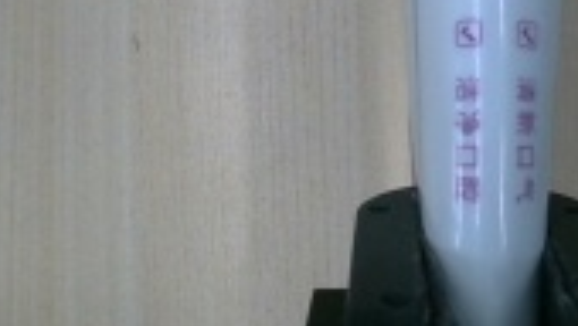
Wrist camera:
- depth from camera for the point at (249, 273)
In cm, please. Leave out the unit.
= 16.7
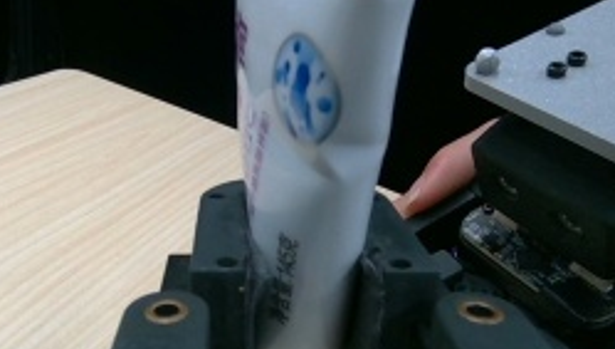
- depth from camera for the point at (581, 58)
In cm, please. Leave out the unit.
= 14.2
